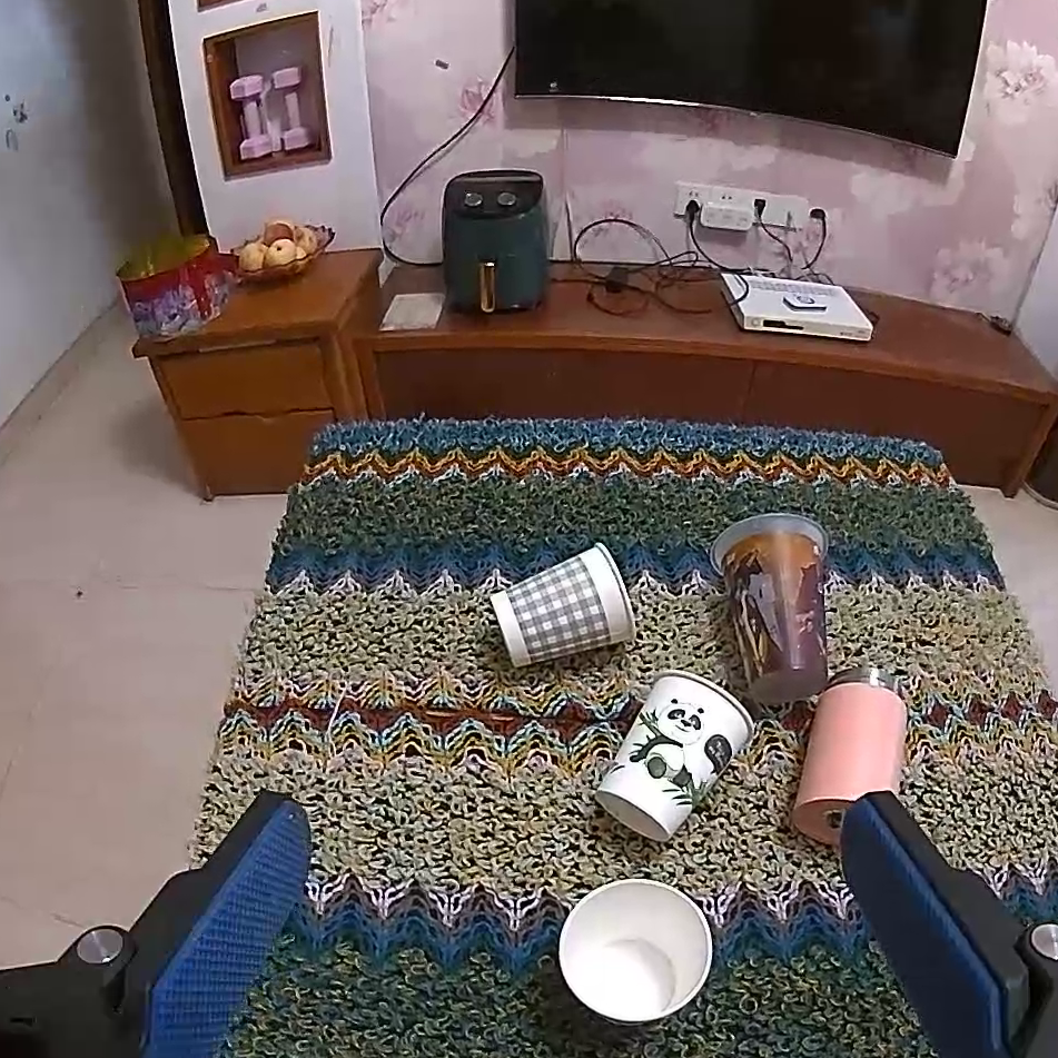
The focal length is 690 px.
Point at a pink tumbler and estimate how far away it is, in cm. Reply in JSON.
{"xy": [851, 753], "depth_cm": 38.0}
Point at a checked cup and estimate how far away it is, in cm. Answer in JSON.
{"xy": [564, 606], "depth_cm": 44.7}
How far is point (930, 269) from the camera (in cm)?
154.6
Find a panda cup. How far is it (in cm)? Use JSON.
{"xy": [675, 757], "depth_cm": 37.9}
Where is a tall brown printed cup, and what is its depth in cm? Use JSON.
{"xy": [775, 606], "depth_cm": 44.3}
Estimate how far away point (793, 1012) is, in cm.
33.6
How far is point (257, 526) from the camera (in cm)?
148.2
